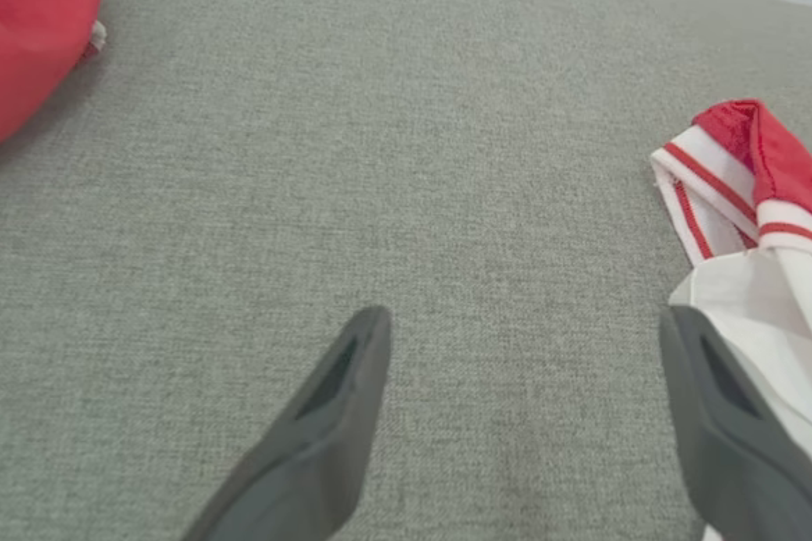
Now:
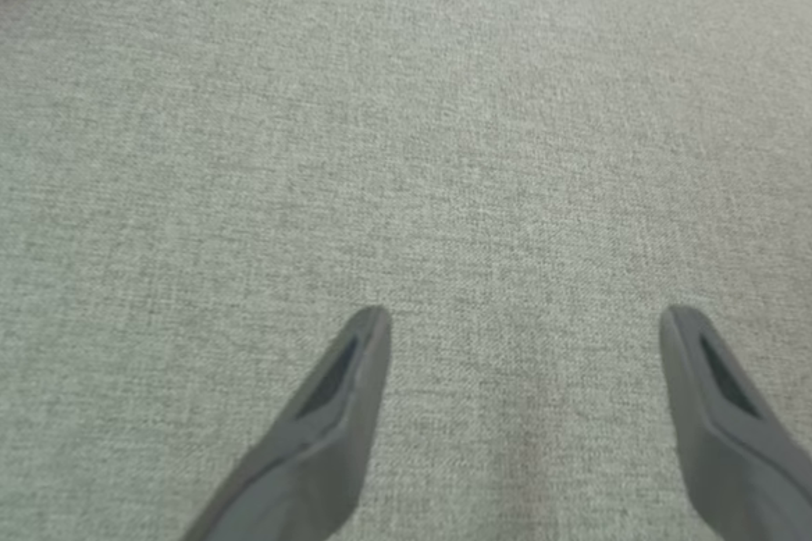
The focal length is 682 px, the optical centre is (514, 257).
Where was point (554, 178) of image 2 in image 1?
[581, 285]
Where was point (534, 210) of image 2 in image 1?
[564, 321]
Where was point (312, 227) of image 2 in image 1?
hidden
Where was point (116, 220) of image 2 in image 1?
[164, 369]
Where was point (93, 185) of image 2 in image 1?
[142, 335]
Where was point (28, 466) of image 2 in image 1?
out of view
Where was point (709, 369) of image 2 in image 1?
on the gripper
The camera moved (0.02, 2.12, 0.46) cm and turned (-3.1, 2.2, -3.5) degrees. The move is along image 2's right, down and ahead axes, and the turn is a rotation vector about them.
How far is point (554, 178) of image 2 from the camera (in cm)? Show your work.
In image 1: (581, 285)
Lens distortion: small
With the camera's turn undone = (581, 285) rotated by (3.1, -2.2, 3.5) degrees = (554, 251)
Disparity in y = 251 − 178 = 73 px
Pixels from centre = 251 − 257 = -6 px
Depth = (focal length × move down − pixels from centre × move ahead) ÷ disparity = (682 × 2.12 − (-6) × 0.46) ÷ 73 = (1445.84 − (-2.76)) ÷ 73 = 1448.6 ÷ 73 = 19.8 cm
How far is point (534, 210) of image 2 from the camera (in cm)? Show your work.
In image 1: (564, 321)
Lens distortion: small
With the camera's turn undone = (564, 321) rotated by (3.1, -2.2, 3.5) degrees = (535, 286)
Disparity in y = 286 − 210 = 76 px
Pixels from centre = 286 − 257 = 29 px
Depth = (focal length × move down − pixels from centre × move ahead) ÷ disparity = (682 × 2.12 − 29 × 0.46) ÷ 76 = (1445.84 − 13.34) ÷ 76 = 1432.5 ÷ 76 = 18.8 cm
